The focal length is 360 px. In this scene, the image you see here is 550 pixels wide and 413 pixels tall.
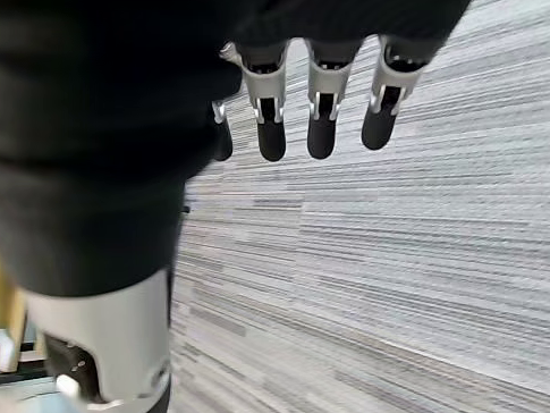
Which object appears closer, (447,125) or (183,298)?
(447,125)

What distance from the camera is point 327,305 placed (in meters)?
0.74

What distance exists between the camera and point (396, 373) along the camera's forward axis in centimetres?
61.9

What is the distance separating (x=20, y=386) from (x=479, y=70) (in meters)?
1.52

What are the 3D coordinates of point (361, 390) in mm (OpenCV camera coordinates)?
(160, 344, 655)

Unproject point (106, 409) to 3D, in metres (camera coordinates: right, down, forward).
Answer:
(-0.031, 0.037, 0.061)

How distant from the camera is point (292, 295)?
0.81 meters

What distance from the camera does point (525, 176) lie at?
0.55 meters

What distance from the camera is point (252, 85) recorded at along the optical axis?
0.14m

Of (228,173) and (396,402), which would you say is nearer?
(396,402)

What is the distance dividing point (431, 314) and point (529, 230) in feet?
0.63

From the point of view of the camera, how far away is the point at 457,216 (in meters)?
0.61

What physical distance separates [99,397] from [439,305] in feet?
2.07

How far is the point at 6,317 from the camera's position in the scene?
3.283ft

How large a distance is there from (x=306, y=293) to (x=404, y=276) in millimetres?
223

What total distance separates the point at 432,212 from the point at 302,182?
308 mm

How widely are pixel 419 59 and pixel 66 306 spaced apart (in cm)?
12.2

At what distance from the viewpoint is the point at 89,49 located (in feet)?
0.13

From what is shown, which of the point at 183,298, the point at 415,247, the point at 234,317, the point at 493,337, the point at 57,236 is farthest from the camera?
the point at 183,298

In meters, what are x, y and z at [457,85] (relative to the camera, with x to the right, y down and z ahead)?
(0.313, -0.207, 0.648)

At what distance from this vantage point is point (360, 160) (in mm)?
753

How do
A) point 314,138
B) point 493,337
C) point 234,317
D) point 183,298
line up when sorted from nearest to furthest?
point 314,138 < point 493,337 < point 234,317 < point 183,298
